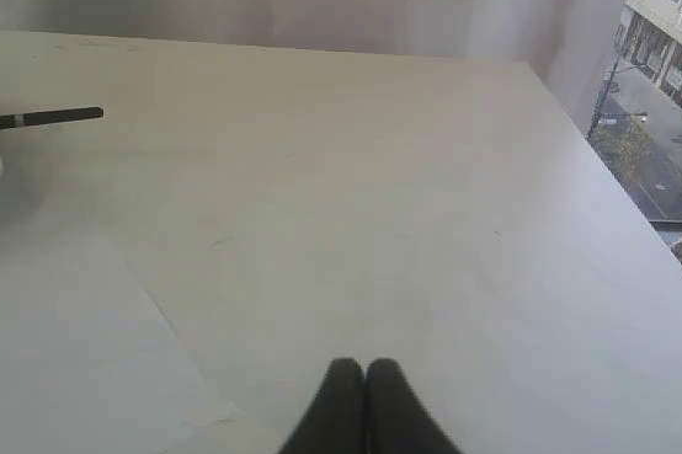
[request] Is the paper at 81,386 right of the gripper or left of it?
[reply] Left
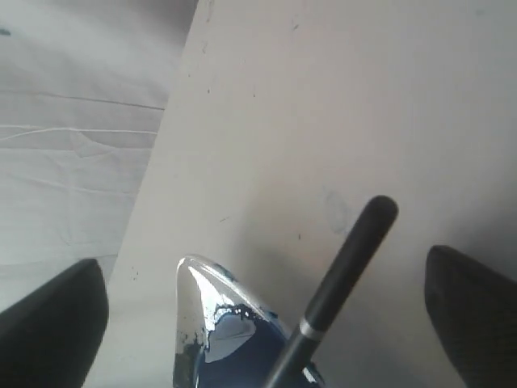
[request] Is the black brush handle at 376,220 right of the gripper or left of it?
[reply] Right
